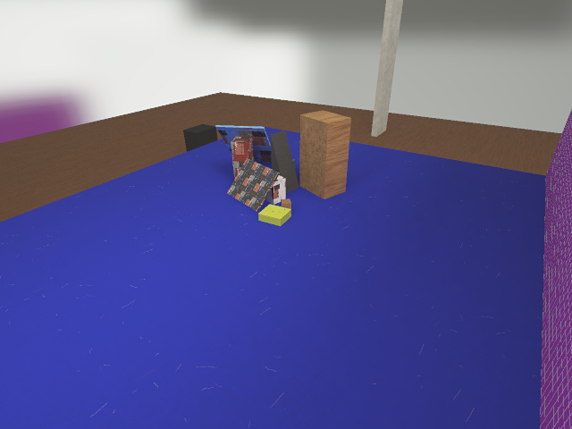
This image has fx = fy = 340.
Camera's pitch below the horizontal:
30 degrees
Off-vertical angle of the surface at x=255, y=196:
42 degrees
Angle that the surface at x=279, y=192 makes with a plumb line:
0 degrees
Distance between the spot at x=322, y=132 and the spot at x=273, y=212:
9.3 inches
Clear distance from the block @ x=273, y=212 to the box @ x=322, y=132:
5.0 inches
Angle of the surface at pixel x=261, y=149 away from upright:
44 degrees
